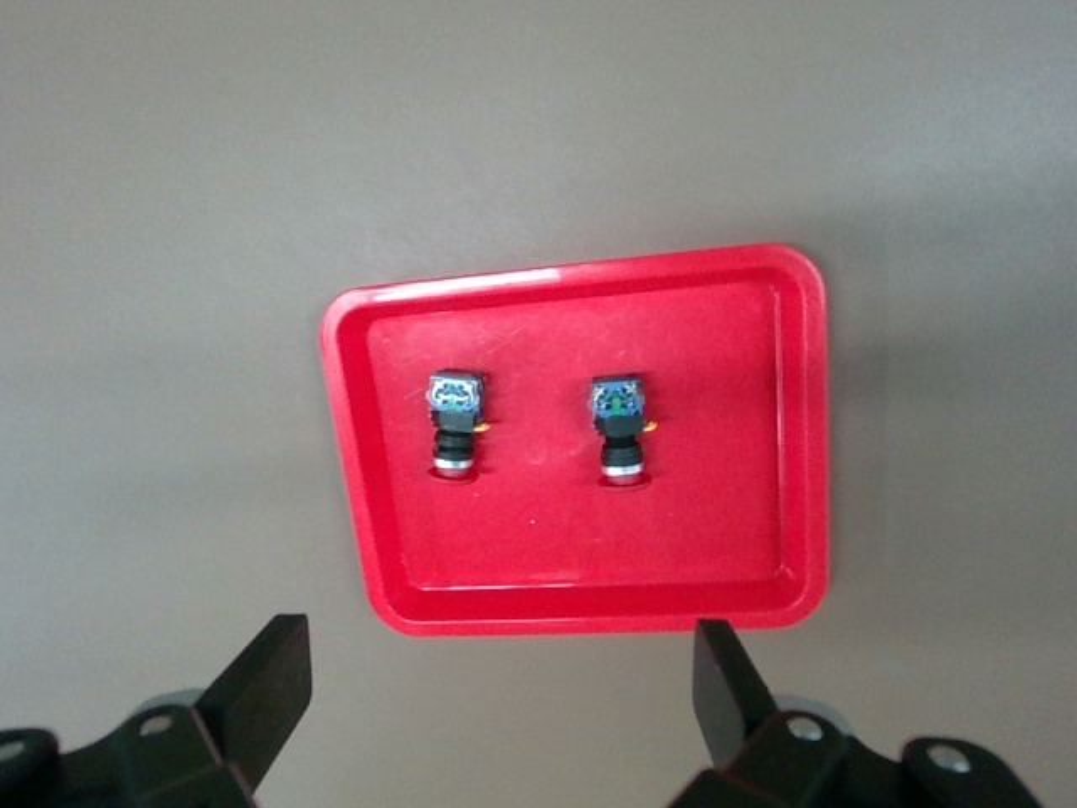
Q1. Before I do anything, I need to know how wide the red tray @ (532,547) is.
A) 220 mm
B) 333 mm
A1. B

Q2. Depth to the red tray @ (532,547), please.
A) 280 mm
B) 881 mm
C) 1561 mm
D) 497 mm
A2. D

